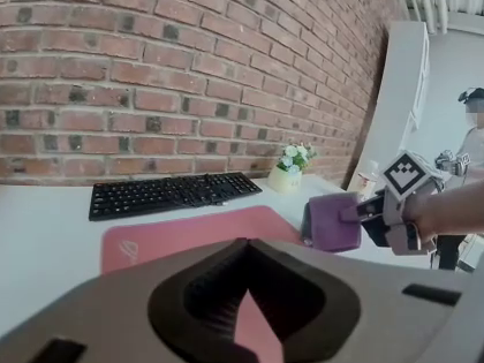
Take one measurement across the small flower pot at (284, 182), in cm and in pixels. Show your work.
Real span ≈ 11.6 cm
Edges: (268, 177), (300, 184)
Span in pixels = √((300 - 268)² + (184 - 177)²) = 33 px
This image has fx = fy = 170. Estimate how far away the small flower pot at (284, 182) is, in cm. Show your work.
Distance = focal length × real span / span in pixels = 170 × 11.6 / 33 = 59.8 cm
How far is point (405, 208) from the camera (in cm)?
20.6
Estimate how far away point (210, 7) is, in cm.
37.5
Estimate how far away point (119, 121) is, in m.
0.36
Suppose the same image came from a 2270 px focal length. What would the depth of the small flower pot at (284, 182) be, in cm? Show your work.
Distance = focal length × real span / span in pixels = 2270 × 11.6 / 33 = 797.9 cm
